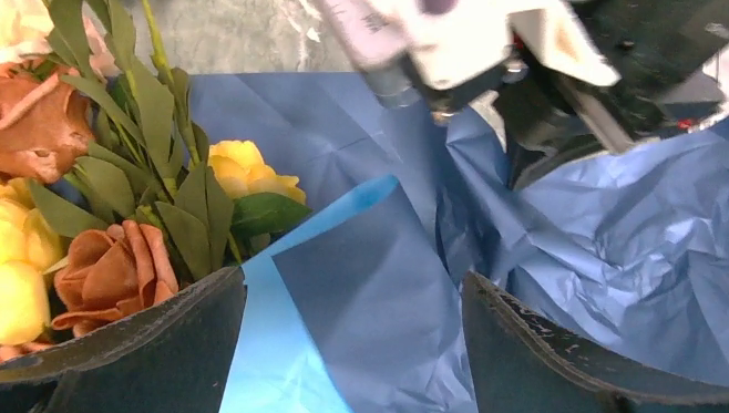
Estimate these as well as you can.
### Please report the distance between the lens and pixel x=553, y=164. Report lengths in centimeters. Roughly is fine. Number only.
24

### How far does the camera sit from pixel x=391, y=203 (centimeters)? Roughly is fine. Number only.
18

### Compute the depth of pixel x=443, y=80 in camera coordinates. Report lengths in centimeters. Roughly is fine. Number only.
11

